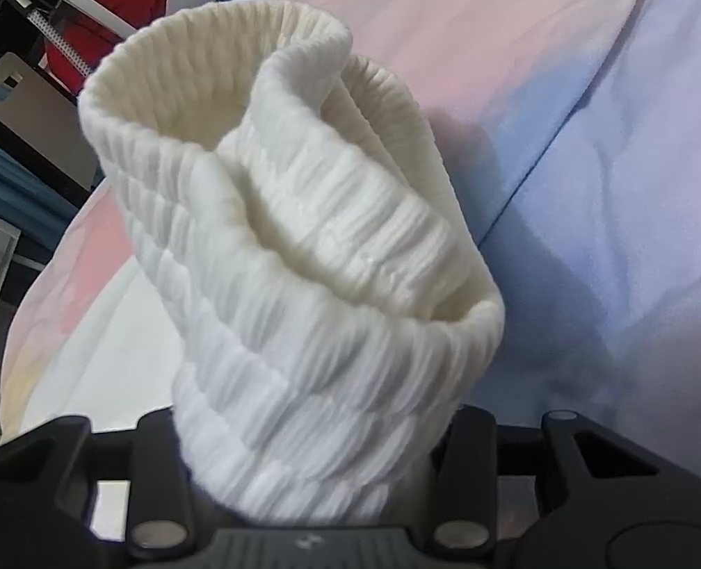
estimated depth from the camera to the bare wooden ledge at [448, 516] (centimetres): not found
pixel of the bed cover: [651, 180]
